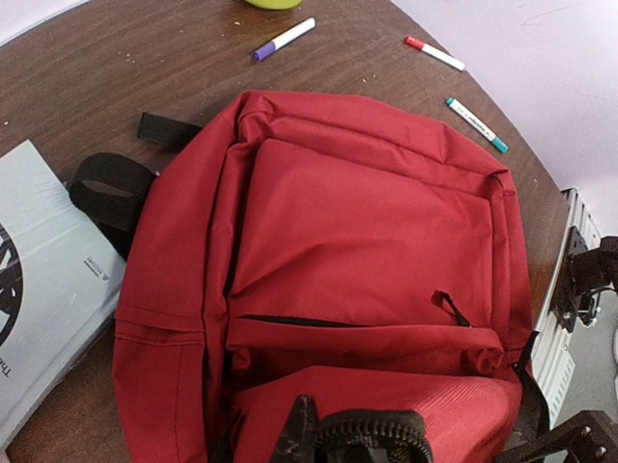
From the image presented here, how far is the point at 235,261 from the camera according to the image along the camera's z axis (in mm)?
221

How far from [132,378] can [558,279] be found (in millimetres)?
536

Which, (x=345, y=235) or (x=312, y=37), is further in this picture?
(x=312, y=37)

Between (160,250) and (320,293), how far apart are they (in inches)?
4.39

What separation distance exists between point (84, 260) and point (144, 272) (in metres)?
0.049

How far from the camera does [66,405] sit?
0.166m

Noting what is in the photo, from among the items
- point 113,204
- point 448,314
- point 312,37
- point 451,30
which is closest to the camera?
point 113,204

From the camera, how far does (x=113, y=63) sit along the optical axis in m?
0.254

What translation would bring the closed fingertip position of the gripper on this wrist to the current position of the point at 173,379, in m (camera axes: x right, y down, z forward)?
(-0.085, 0.027, 0.072)

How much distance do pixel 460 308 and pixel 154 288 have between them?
246mm

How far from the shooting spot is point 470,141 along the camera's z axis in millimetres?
295

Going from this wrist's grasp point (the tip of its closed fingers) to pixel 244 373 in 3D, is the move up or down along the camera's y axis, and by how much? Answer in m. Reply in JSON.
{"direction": "down", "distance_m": 0.034}

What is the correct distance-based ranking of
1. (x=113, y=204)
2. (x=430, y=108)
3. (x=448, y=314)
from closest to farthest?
(x=113, y=204), (x=448, y=314), (x=430, y=108)

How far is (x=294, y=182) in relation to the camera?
9.00 inches

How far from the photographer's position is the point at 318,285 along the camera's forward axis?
0.225 metres

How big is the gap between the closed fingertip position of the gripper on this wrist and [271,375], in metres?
0.119

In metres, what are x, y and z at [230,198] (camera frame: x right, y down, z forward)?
(-0.063, -0.031, 0.230)

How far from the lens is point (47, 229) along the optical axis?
0.170 metres

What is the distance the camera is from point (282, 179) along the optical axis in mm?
227

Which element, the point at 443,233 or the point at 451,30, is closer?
the point at 443,233

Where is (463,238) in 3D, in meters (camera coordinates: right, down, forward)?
(0.139, -0.003, 0.288)

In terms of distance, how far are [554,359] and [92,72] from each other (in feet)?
2.171

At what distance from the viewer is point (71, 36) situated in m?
0.243

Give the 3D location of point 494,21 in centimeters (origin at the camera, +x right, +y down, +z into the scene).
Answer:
(31.3, -38.8, 42.4)

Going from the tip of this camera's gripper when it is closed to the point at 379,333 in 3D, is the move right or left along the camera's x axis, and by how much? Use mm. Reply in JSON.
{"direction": "right", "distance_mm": 41}

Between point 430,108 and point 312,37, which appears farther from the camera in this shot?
point 430,108

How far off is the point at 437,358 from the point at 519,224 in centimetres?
16.9
